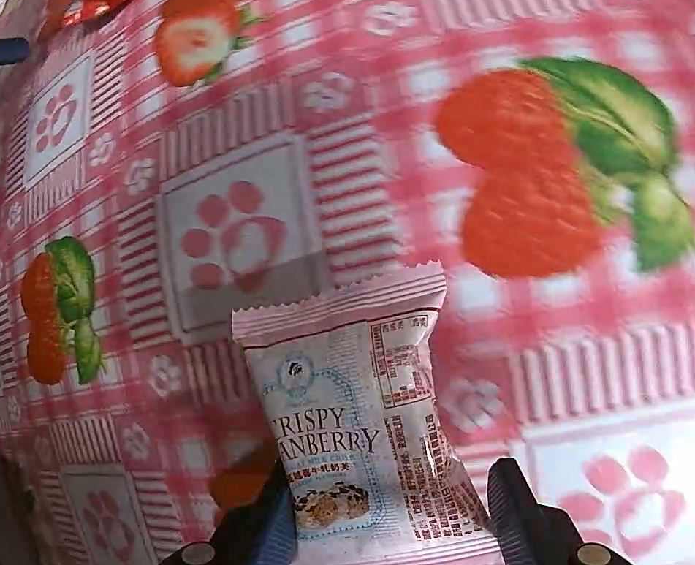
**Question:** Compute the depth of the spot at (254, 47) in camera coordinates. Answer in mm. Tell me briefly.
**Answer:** Roughly 189 millimetres.

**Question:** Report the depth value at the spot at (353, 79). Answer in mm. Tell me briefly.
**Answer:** Depth: 172 millimetres.

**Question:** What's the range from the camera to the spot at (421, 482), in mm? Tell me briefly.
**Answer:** It's 100 millimetres away.

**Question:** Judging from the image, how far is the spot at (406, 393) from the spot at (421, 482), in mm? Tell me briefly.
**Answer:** Estimated: 22 millimetres.

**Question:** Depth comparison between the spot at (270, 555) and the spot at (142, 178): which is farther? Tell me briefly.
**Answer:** The spot at (142, 178) sits farther back.

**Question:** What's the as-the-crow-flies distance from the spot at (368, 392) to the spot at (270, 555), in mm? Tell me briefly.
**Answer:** About 44 millimetres apart.

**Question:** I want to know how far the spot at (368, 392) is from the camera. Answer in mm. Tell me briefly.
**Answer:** I'd say 104 millimetres.

